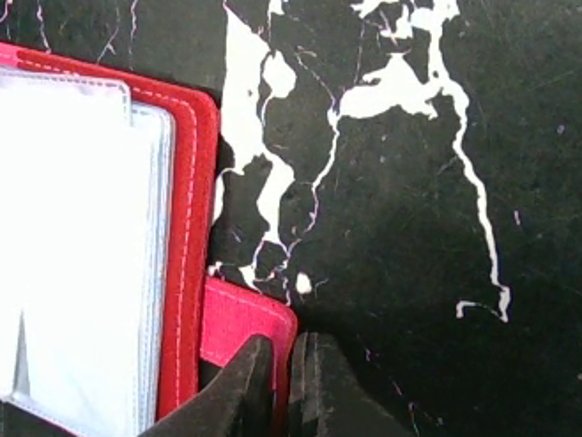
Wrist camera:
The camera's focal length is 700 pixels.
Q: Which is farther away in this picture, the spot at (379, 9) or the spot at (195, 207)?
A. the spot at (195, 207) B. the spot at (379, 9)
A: A
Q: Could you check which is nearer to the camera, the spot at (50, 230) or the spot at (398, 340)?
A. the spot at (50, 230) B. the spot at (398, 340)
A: B
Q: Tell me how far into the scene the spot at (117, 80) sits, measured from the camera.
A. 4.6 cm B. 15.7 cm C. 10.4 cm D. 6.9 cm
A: B
